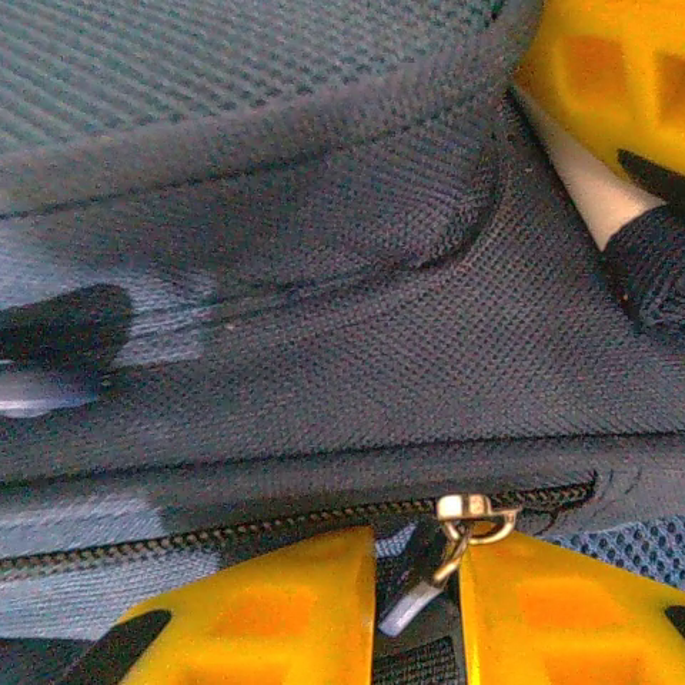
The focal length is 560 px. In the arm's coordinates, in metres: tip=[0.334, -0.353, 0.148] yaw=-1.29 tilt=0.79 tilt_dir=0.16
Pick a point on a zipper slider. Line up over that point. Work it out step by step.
Zipper slider: at (464, 521)
Spot straight below the gripper: (414, 553)
Error right in the image ≈ 0.006 m
Error up in the image ≈ 0.005 m
Image right, in the arm's axes = (cos(yaw), sin(yaw)) = (cos(-1.29), sin(-1.29)) = (0.277, -0.961)
Image up, in the arm's axes = (-sin(yaw), cos(yaw)) = (0.961, 0.277)
Move = error right * image right + error up * image up = 0.006 * (0.277, -0.961) + 0.005 * (0.961, 0.277) = (0.006, -0.004) m
Target = tip + move = (0.334, -0.353) + (0.006, -0.004) = (0.340, -0.357) m
Length of the move = sqrt(0.006^2 + (-0.004)^2) = 0.007 m
Lined up before moving (within 0.02 m)? 0.007 < 0.02, so yes
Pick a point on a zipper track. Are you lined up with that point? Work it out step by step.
Zipper track: at (550, 500)
Spot straight below the gripper: (414, 553)
Error right in the image ≈ 0.019 m
Error up in the image ≈ 0.008 m
Image right, in the arm's axes = (cos(yaw), sin(yaw)) = (cos(-1.29), sin(-1.29)) = (0.277, -0.961)
Image up, in the arm's axes = (-sin(yaw), cos(yaw)) = (0.961, 0.277)
Move = error right * image right + error up * image up = 0.019 * (0.277, -0.961) + 0.008 * (0.961, 0.277) = (0.013, -0.016) m
Target = tip + move = (0.334, -0.353) + (0.013, -0.016) = (0.347, -0.369) m
Length of the move = sqrt(0.013^2 + (-0.016)^2) = 0.021 m
Lined up (within 0.02 m)? 0.021 >= 0.02, so no
